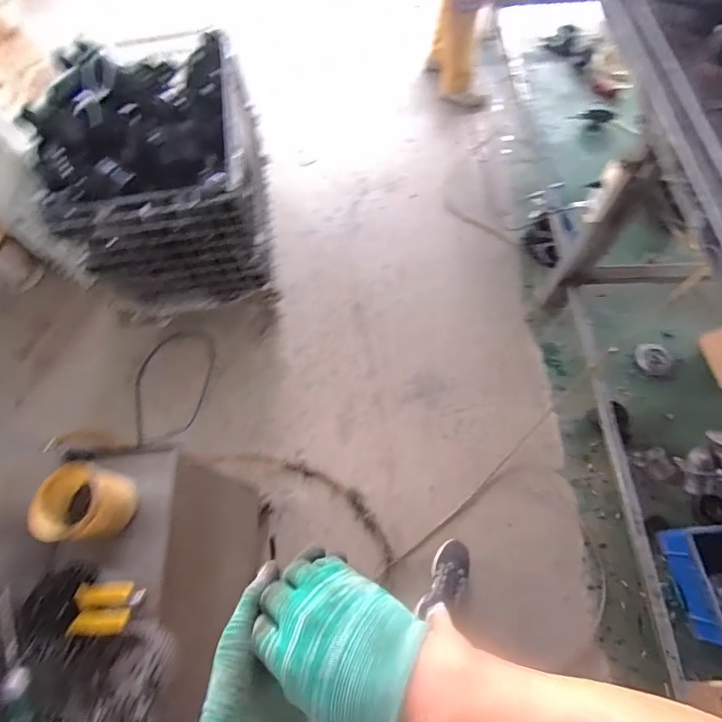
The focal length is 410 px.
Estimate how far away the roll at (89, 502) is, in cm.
65.4
